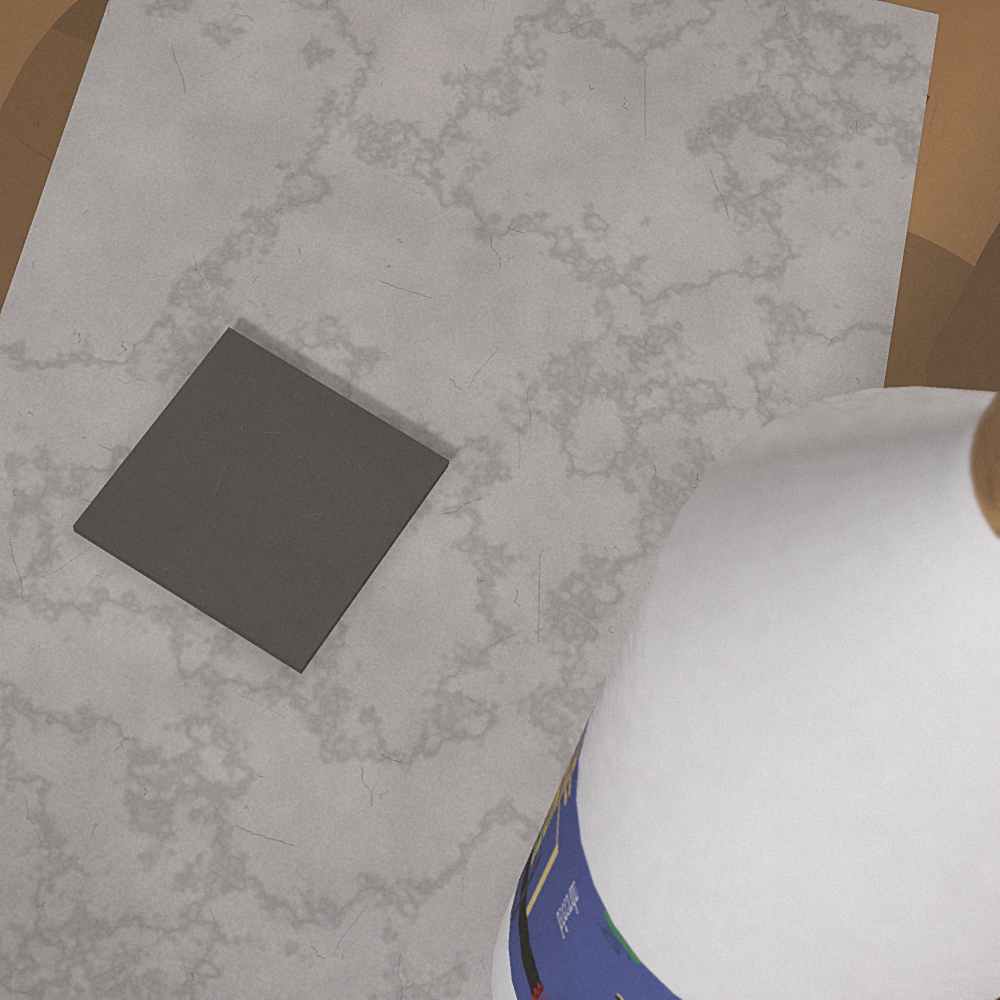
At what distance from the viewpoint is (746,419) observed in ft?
1.974

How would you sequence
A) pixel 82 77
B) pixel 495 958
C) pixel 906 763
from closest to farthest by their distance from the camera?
pixel 906 763 < pixel 495 958 < pixel 82 77

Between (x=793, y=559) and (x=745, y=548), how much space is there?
12mm

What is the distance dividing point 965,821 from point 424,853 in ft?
0.879

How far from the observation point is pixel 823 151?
0.639m

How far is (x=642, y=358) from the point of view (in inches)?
23.86

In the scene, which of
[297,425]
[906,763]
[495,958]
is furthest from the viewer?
[297,425]

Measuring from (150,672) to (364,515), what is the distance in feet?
0.223

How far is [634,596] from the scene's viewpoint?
577 mm

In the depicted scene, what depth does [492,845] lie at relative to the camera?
547 mm

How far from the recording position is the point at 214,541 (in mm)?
568

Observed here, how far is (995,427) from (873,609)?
3.6cm

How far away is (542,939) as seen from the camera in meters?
0.446

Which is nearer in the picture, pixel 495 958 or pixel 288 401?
pixel 495 958

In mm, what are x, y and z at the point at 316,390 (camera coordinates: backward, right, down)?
(-588, -48, -29)

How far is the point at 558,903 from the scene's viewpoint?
421 mm

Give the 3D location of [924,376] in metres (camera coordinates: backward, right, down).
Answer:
(-0.613, 0.117, -0.034)

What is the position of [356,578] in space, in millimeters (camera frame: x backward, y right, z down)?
(-568, -37, 20)

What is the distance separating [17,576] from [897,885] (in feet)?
1.039

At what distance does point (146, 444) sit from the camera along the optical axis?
57.7 centimetres

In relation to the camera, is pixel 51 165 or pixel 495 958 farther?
pixel 51 165

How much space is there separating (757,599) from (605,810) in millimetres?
75

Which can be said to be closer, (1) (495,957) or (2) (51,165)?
(1) (495,957)
